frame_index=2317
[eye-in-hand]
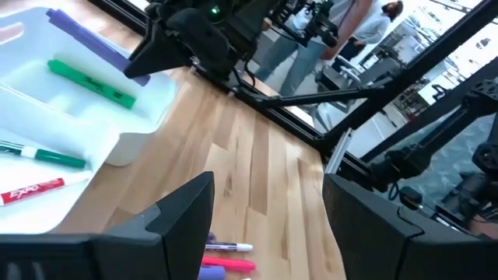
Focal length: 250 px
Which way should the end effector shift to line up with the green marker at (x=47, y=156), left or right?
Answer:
left
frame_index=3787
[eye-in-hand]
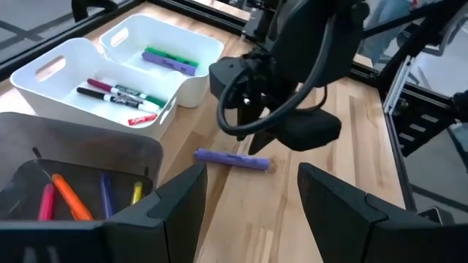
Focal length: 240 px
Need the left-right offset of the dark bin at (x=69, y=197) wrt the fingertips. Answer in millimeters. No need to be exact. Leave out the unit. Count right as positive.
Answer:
-215
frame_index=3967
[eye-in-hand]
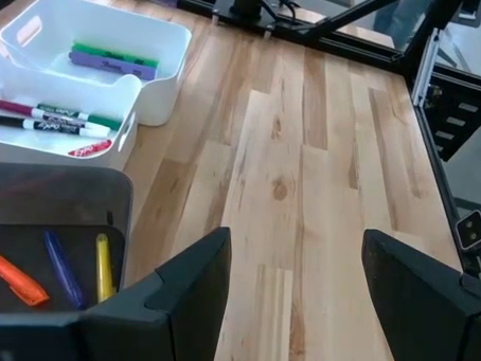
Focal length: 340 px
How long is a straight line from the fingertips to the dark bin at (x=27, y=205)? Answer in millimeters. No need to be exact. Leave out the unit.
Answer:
317
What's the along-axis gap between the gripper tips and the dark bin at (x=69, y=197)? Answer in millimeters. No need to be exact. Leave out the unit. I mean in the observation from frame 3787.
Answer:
147
